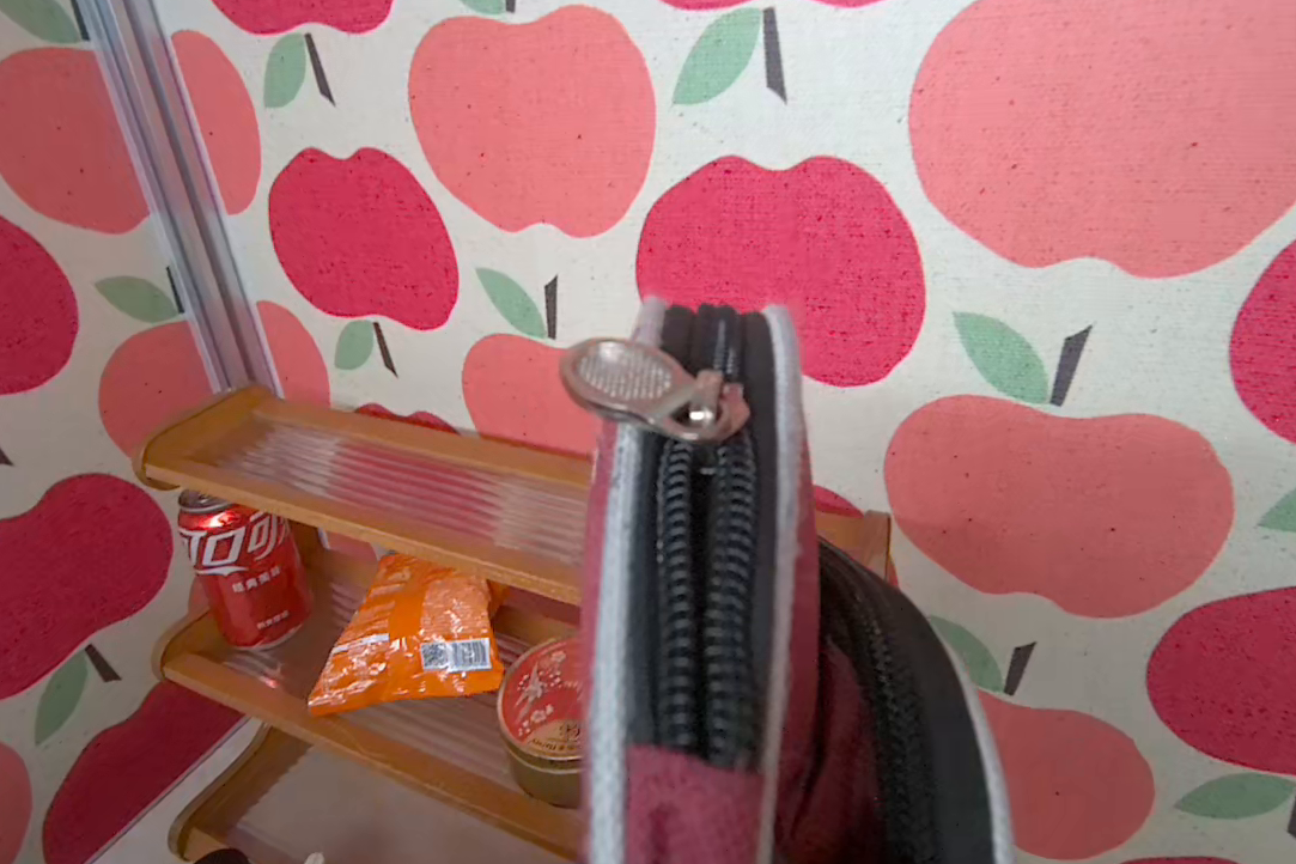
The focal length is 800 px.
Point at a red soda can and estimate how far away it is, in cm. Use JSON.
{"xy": [244, 558], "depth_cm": 56.8}
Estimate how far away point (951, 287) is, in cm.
45.7
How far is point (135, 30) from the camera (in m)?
0.621
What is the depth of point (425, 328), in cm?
64.7
